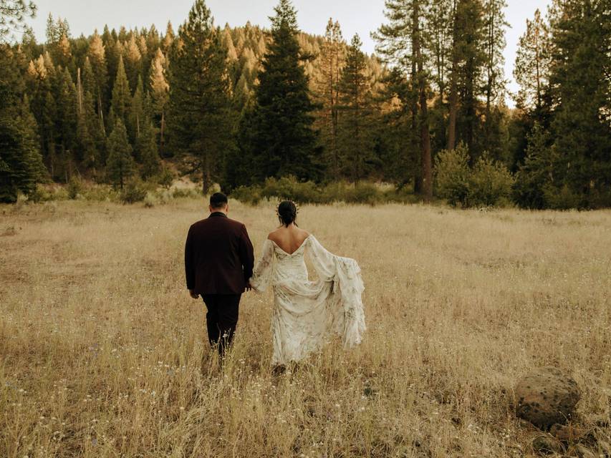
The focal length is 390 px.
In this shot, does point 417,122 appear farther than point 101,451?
Yes

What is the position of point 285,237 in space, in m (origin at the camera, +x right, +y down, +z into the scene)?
(-0.25, 0.11, 5.01)

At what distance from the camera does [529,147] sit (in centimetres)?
2773

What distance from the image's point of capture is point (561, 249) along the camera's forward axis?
39.5ft

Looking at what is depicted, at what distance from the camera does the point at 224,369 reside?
4.54m

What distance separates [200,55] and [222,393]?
3316cm

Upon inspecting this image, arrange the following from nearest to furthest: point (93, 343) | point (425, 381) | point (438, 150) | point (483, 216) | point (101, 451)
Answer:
point (101, 451), point (425, 381), point (93, 343), point (483, 216), point (438, 150)

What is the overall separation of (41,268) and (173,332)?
259 inches

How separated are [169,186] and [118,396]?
128 feet

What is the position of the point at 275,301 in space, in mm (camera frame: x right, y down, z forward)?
(-389, 947, 5140)

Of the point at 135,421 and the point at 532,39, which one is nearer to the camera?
the point at 135,421

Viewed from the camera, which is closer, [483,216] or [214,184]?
[483,216]

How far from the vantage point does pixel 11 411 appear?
12.9 feet

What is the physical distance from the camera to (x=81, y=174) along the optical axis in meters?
64.6

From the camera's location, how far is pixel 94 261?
37.3 ft

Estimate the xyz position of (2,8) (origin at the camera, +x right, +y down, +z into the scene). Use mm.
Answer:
(-14301, -10409, 18958)

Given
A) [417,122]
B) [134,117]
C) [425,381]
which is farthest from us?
[134,117]

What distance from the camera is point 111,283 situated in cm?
913

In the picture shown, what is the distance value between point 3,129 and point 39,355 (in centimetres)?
2838

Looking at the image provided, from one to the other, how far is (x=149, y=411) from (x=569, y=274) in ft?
31.7

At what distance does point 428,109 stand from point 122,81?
6692cm

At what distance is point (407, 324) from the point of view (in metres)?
6.71

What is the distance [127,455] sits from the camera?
3229 mm
